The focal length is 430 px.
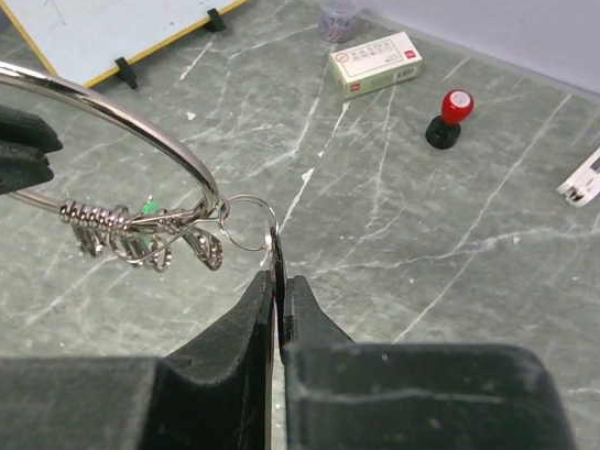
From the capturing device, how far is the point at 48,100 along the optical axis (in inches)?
22.94

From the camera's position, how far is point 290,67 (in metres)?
0.613

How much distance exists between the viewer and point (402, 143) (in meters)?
0.565

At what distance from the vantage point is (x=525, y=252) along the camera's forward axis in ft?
1.661

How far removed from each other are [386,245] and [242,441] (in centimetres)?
46.1

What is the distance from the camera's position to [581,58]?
59.0 cm

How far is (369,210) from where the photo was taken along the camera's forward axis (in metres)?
0.524

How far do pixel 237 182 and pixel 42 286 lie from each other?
0.249 meters

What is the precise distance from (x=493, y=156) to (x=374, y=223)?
18.9 centimetres

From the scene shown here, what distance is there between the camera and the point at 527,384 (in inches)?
1.28

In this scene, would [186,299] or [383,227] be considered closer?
[186,299]

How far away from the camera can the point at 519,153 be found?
562 millimetres

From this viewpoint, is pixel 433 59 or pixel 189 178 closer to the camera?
pixel 189 178

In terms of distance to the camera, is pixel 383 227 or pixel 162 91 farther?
pixel 162 91

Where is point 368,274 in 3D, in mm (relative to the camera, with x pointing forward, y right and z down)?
(492, 77, 56)

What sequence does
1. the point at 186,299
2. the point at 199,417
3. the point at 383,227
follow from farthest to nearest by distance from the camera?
1. the point at 383,227
2. the point at 186,299
3. the point at 199,417

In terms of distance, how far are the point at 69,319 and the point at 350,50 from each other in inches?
18.78

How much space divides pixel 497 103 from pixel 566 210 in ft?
0.566

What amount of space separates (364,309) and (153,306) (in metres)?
0.232

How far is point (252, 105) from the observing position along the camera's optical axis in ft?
1.920

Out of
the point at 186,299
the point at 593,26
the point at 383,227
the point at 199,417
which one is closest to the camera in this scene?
the point at 199,417

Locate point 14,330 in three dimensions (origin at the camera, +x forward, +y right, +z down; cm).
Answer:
(45.9, -30.6, 11.3)

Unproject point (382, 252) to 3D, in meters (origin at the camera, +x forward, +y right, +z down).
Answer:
(0.503, 0.096, 0.032)
